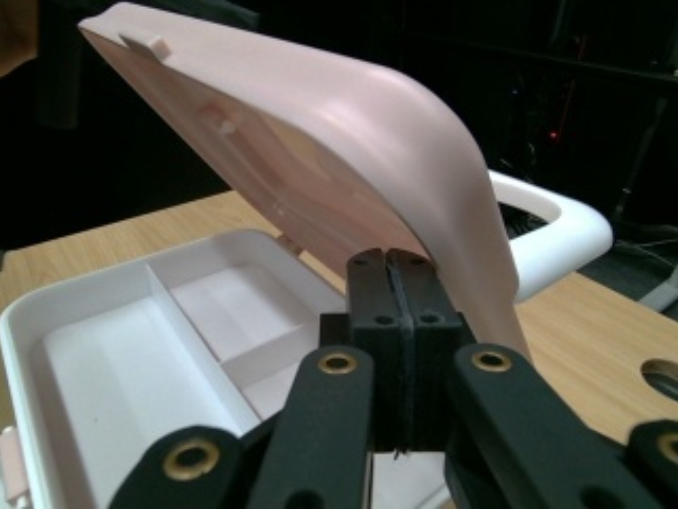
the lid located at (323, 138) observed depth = 8.8 centimetres
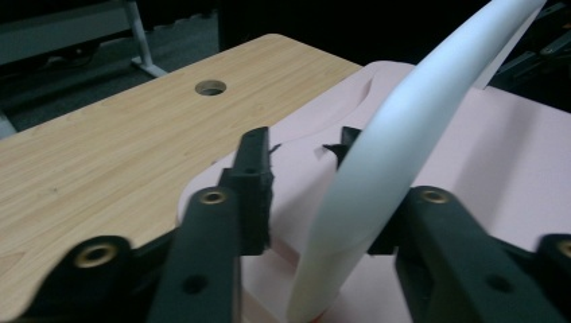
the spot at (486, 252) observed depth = 5.8 centimetres
